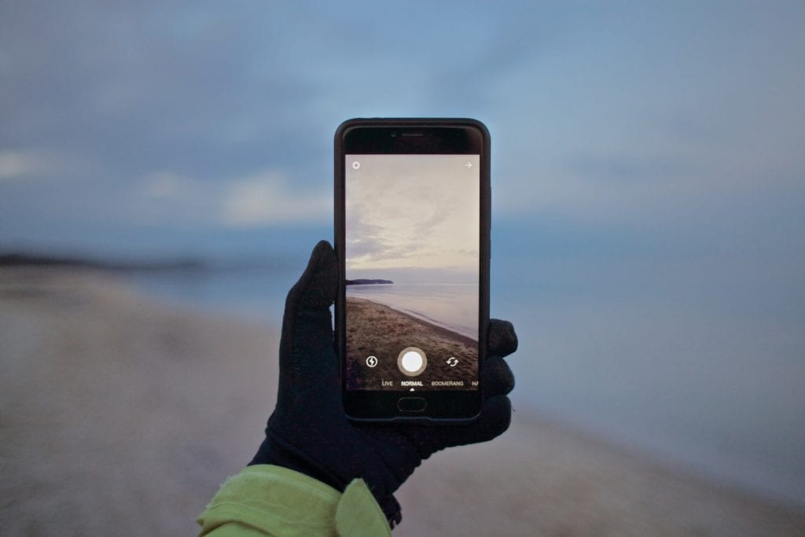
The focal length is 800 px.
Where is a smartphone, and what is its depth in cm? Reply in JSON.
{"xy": [412, 266], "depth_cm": 41.6}
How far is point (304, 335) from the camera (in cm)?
40.6
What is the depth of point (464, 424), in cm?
41.9
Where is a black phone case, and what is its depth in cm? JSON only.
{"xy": [435, 398], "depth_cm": 42.0}
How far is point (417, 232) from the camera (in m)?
0.415
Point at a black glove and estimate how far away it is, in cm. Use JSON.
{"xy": [325, 417], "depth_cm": 40.3}
